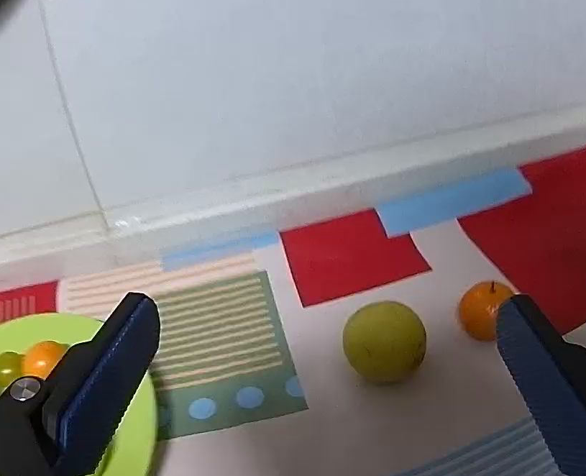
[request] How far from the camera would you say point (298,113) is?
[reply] 0.353 meters
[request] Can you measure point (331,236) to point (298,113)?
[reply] 0.107 meters
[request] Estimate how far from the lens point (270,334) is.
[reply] 0.309 meters
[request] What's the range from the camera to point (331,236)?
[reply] 0.372 meters
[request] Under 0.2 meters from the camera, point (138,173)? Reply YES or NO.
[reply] NO
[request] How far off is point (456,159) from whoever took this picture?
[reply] 0.393 meters
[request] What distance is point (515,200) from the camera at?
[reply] 0.375 meters
